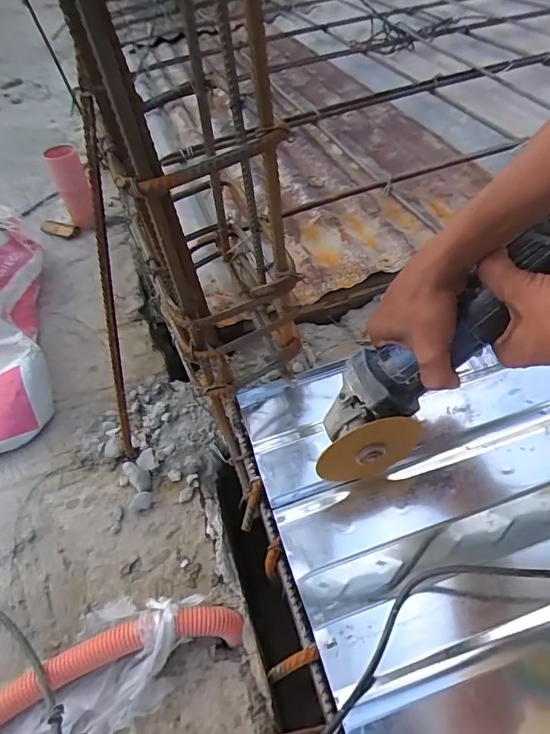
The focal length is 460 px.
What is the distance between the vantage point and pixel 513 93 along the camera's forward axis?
3.268 feet

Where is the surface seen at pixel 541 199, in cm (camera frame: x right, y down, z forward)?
(18.0, -11.4, 31.1)

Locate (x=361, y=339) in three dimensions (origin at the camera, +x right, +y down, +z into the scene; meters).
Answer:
(0.124, -0.039, 0.653)

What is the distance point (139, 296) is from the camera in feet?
2.561

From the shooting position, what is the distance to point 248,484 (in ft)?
1.751

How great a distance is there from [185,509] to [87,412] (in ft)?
0.694

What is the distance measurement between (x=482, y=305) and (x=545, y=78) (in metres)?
0.948

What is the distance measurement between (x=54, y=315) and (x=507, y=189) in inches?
27.71

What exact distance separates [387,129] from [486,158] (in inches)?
9.86

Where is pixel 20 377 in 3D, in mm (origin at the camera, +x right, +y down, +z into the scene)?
(-325, 14, 584)

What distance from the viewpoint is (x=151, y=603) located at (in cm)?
44.7

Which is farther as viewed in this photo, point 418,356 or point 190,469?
point 190,469

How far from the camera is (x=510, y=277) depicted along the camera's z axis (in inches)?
13.27

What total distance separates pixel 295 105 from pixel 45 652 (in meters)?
1.138

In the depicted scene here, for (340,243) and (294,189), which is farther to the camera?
(294,189)

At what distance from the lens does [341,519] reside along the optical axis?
1.463ft

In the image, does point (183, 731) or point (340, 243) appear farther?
point (340, 243)

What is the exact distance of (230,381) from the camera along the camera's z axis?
560 millimetres

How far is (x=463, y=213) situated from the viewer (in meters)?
0.330

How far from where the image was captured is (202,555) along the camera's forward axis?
0.491 meters

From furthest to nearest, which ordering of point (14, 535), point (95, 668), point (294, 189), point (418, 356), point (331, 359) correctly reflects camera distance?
point (294, 189)
point (331, 359)
point (14, 535)
point (95, 668)
point (418, 356)

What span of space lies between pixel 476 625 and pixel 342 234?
566 mm

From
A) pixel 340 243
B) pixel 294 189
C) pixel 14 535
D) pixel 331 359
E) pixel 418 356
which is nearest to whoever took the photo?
pixel 418 356
